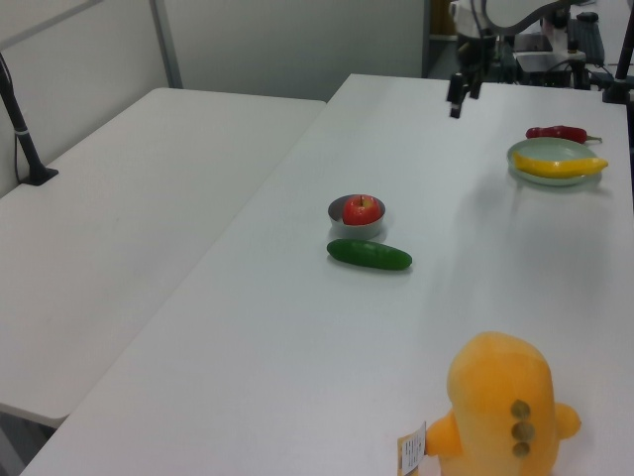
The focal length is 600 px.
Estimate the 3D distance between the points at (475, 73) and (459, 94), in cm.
5.8
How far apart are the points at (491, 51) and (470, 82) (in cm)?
7.1
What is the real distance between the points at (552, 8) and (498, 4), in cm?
8.2
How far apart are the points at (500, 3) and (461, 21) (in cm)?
16.1
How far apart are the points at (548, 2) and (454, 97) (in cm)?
28.6
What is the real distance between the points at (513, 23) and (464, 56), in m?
0.189
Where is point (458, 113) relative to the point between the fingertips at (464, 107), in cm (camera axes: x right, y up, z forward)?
-2.2, -2.1, -4.1
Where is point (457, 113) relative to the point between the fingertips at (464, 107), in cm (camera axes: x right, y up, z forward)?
-2.5, -2.2, -4.5
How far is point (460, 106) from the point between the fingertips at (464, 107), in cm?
5.8
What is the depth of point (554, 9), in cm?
94.6
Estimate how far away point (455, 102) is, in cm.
119.4
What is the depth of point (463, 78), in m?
1.162
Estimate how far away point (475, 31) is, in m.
1.119
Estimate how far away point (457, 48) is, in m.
1.176
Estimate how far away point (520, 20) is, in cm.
97.5
